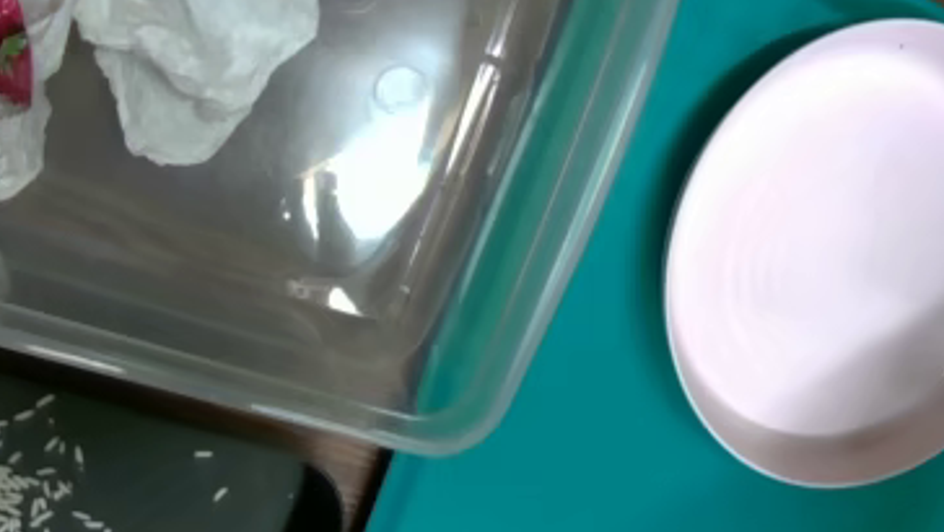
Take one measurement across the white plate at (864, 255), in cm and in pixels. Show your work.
Real size ≈ 18.6 cm
Opposite edges: (867, 24), (867, 481)
Apparent size = 481 − 24 = 457 px
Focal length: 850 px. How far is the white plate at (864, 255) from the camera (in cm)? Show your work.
Depth = focal length × real size ÷ apparent size = 850 × 18.6 ÷ 457 = 34.6 cm
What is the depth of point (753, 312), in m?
0.35
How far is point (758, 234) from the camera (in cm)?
33.7
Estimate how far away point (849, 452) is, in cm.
36.6
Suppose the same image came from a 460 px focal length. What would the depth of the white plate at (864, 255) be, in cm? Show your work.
Depth = focal length × real size ÷ apparent size = 460 × 18.6 ÷ 457 = 18.7 cm
